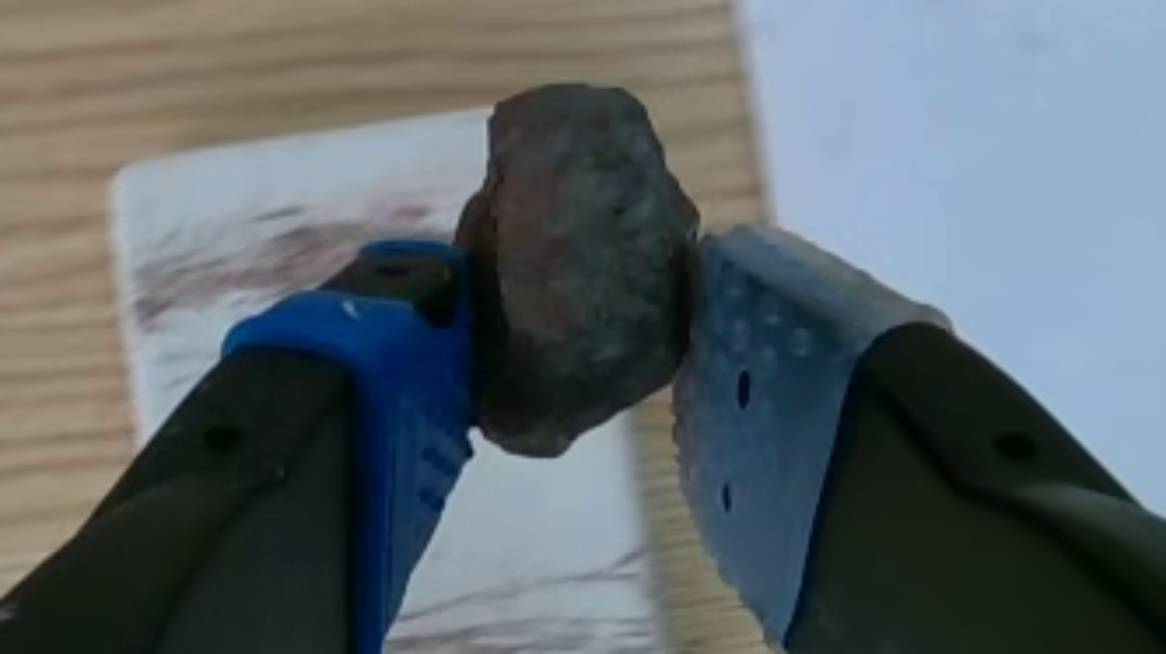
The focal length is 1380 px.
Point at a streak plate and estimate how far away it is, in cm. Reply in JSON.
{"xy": [530, 641], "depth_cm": 16.5}
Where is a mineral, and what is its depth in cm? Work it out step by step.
Pixel: (572, 257)
Endpoints: (577, 85), (577, 442)
Size in pixels = 442 − 85 = 357 px
Physical size ≈ 3.5 cm
Depth = focal length × physical size ÷ size in pixels = 1380 × 3.5 ÷ 357 = 13.5 cm
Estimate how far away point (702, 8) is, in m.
0.185
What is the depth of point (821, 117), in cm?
18.2
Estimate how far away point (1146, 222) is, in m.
0.179
